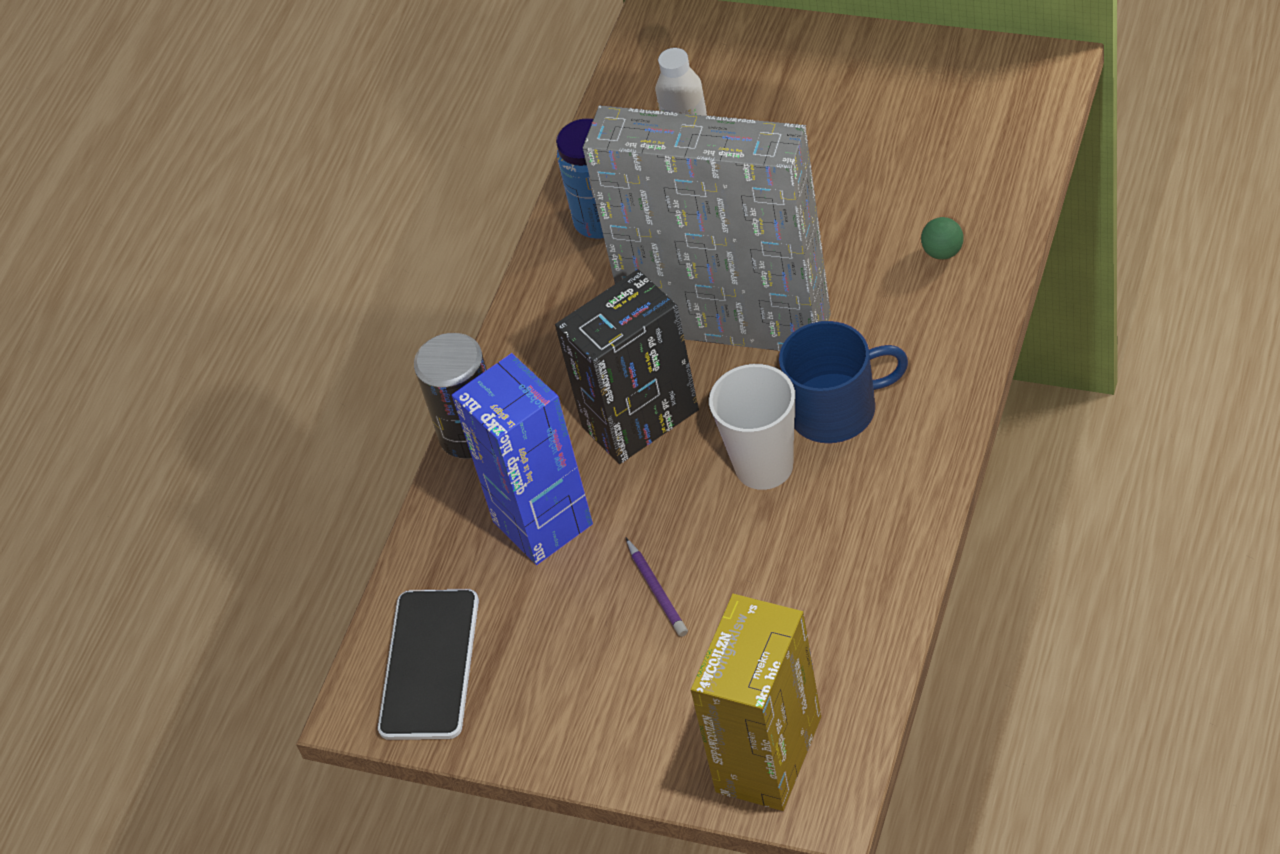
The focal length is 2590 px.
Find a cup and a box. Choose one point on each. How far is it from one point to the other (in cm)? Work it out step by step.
Cup: pixel (756, 423), depth ≈ 247.0 cm
Box: pixel (757, 701), depth ≈ 211.5 cm
Offset in the image plane ≈ 22.8 cm
Depth offset = 247.0 - 211.5 = 35.5 cm
Distance = √(offset in the image plane² + depth offset²) = √(22.8² + 35.5²) = 42.2 cm
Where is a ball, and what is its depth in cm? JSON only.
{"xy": [942, 238], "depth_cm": 257.1}
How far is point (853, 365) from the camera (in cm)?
250.5
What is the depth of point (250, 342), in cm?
348.8
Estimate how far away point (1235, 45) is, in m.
3.559
